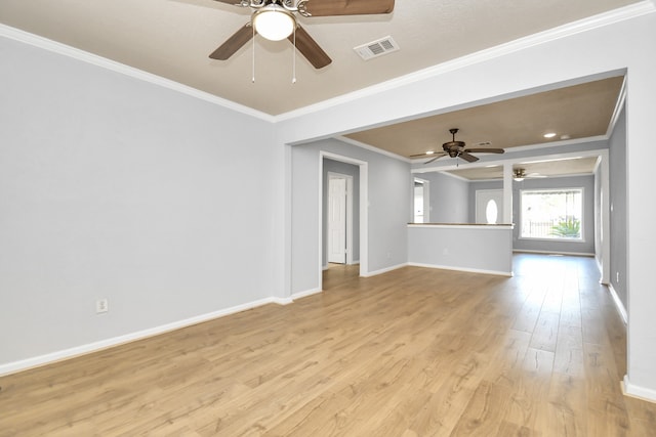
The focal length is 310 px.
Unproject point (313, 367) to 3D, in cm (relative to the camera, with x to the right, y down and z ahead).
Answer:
(-11, 113, 236)

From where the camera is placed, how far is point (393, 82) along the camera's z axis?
10.0ft

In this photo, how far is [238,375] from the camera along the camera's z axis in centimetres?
226

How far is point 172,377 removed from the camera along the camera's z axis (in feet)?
7.32

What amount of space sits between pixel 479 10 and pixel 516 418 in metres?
2.53

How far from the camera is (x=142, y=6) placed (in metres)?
2.02

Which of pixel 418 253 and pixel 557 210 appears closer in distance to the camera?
pixel 418 253

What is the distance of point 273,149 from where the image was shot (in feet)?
13.7

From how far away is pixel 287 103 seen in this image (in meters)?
3.71

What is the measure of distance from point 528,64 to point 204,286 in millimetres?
3611

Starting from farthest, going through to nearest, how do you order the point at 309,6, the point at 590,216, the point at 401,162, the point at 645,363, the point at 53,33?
the point at 590,216 → the point at 401,162 → the point at 53,33 → the point at 645,363 → the point at 309,6

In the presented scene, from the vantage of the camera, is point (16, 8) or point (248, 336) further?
point (248, 336)

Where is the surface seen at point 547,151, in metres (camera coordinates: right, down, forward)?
(4.08, -1.24, 5.78)

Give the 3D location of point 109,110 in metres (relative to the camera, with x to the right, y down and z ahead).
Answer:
(-1.93, -0.96, 2.75)

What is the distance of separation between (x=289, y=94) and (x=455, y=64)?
170cm

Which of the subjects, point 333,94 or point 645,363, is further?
point 333,94

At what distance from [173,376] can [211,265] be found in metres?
1.40

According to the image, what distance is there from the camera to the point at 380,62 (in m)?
2.74

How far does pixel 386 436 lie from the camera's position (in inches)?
63.9

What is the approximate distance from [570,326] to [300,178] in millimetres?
3548

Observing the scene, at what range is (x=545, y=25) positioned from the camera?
86.1 inches

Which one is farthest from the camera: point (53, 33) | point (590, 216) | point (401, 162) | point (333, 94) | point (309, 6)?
point (590, 216)

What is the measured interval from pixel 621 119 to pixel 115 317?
19.1 feet
